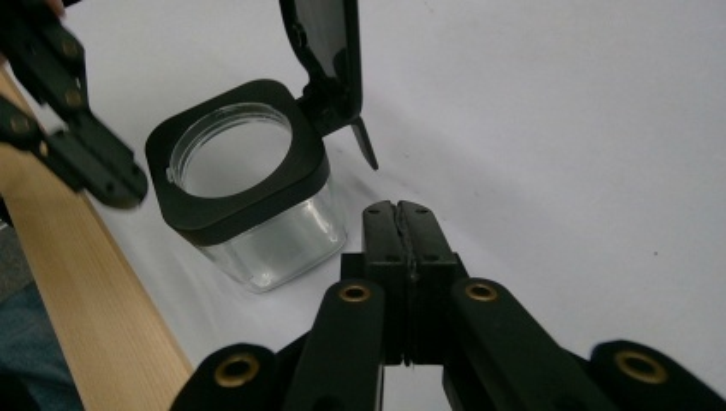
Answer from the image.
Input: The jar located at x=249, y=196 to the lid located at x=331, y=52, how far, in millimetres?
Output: 66 mm.
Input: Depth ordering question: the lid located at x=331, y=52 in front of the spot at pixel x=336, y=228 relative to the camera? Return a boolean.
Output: True
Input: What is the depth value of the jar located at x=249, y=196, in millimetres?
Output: 151 mm.
